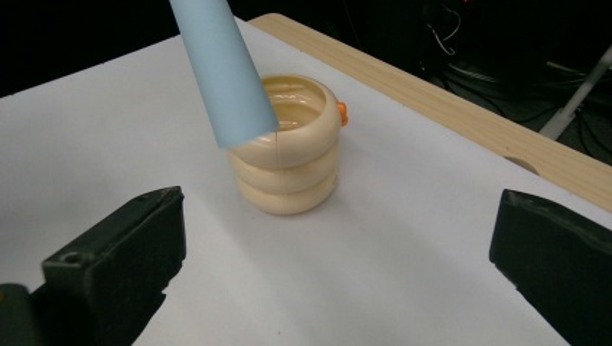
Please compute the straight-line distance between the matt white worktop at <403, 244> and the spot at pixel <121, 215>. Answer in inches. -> 9.9in.
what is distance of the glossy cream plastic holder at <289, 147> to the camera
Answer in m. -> 0.234m.
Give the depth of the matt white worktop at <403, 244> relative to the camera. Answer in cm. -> 27.9cm.
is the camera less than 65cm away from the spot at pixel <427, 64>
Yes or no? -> No.
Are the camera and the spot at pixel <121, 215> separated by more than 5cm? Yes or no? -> Yes.
